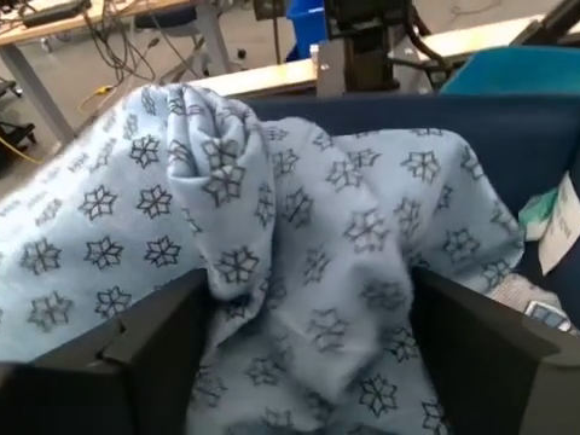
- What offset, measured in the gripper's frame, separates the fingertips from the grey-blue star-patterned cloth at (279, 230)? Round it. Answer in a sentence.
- You'd move 0.01 meters left, 0.02 meters up and 0.00 meters back.
